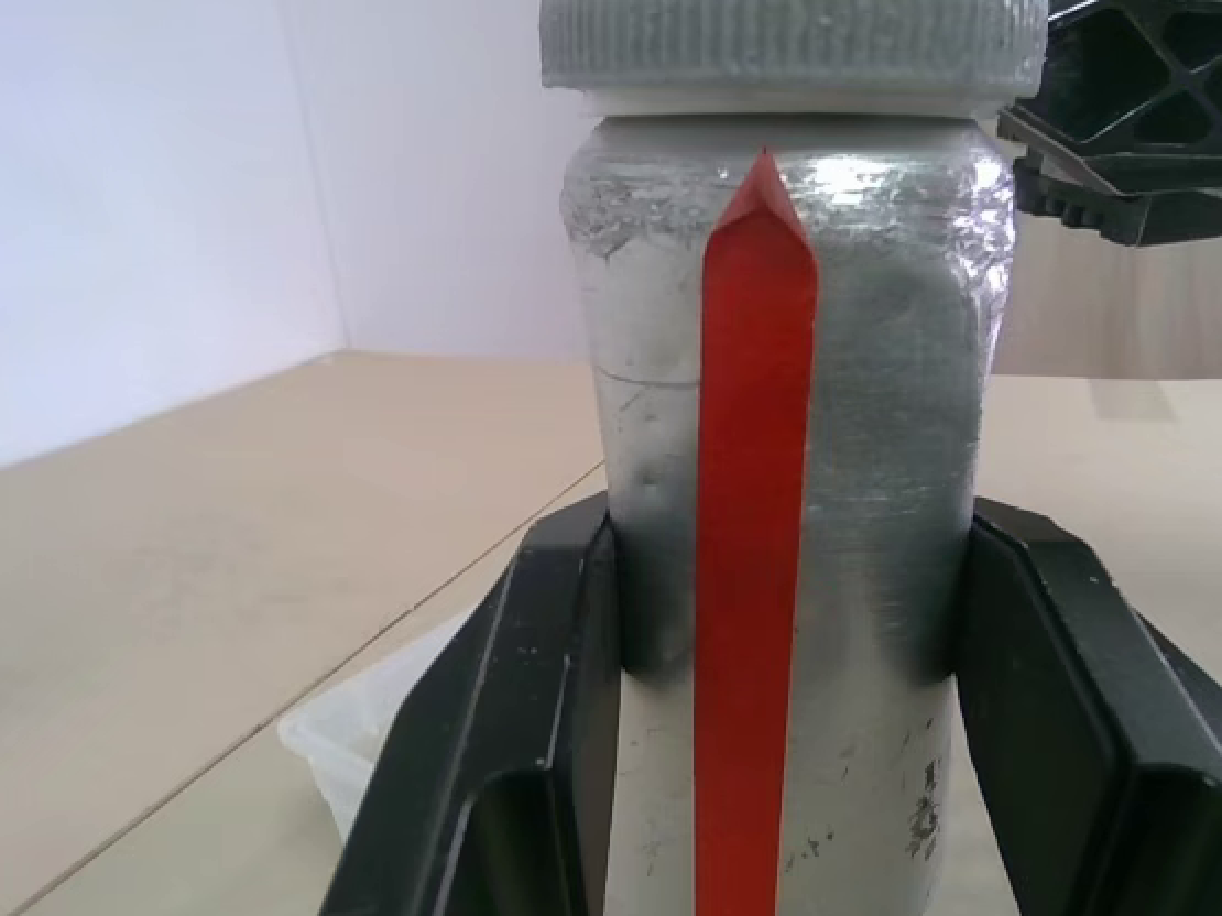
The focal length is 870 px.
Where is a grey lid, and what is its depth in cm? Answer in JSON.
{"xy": [791, 27], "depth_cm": 6.4}
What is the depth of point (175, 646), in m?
0.339
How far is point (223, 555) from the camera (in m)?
0.417
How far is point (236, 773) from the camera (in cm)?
26.2
